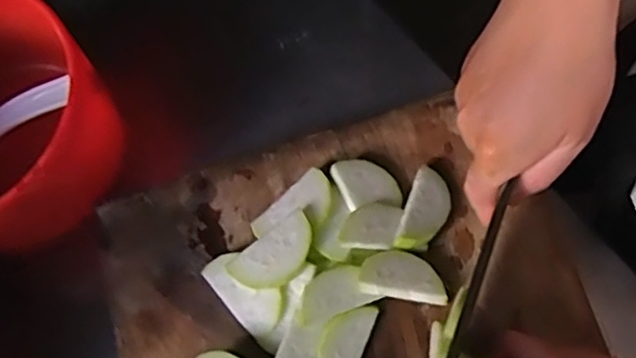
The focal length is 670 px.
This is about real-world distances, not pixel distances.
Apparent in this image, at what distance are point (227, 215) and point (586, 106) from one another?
0.27 meters

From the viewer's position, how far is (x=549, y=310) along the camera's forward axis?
1.389ft

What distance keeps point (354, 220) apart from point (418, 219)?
4.4cm

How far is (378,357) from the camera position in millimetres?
444

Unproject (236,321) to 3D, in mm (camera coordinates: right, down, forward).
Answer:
(-55, 99, 469)

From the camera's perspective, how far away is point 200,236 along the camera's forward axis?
492 millimetres

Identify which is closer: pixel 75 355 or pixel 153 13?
pixel 75 355

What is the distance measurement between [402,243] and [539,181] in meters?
0.12

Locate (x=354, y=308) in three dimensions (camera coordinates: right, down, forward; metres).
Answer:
(0.026, 0.087, 0.445)

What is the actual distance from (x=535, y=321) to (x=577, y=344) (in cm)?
3.1

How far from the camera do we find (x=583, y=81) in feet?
1.06

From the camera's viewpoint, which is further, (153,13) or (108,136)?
(153,13)

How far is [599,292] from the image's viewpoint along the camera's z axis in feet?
1.56

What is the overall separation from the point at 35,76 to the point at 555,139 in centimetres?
43.5

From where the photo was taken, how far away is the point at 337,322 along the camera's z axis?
0.44 m

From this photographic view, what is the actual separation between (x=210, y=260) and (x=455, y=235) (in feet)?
0.57

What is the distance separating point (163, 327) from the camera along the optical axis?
18.82 inches

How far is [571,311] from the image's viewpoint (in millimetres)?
421

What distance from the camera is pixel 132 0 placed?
1.998 feet

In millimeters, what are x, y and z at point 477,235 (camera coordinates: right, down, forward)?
(112, 40, 458)
